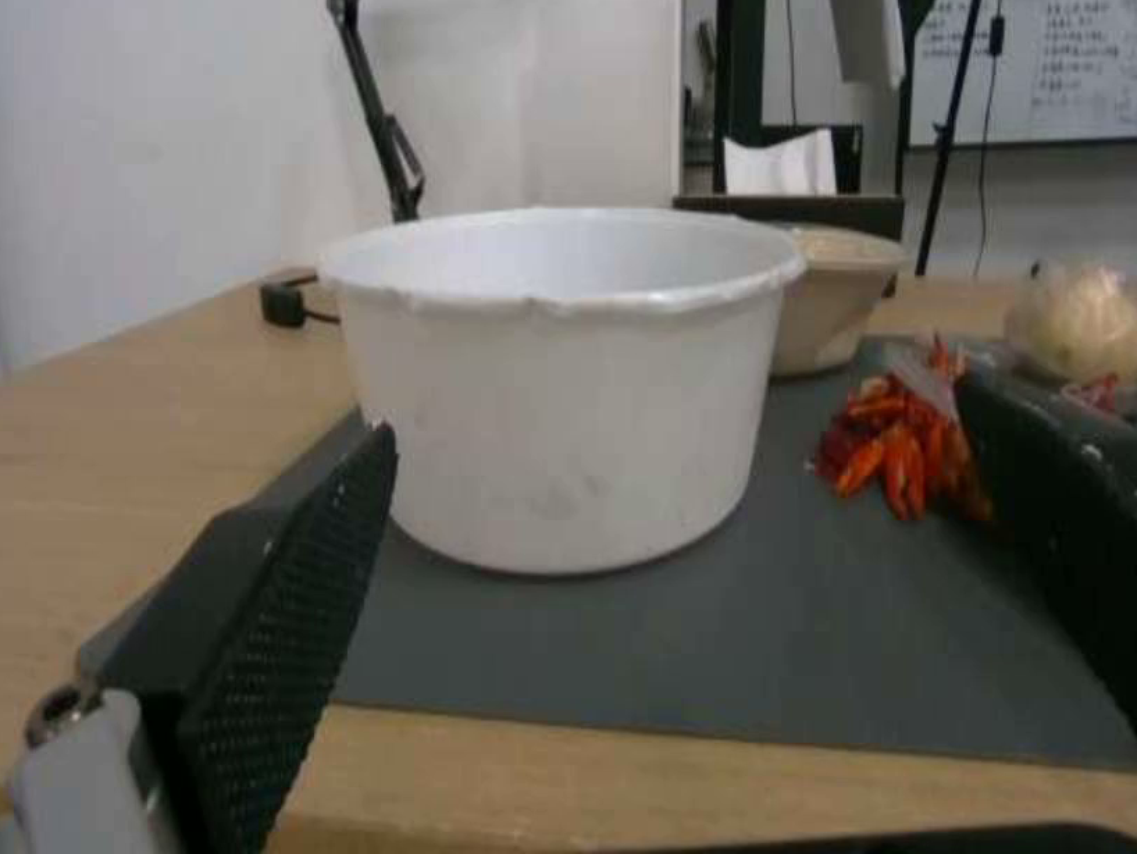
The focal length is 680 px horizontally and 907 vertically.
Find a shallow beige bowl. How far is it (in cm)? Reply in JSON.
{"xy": [852, 264], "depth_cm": 42.7}
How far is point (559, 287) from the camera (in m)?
0.436
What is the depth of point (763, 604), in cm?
25.9
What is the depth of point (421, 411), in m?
0.258
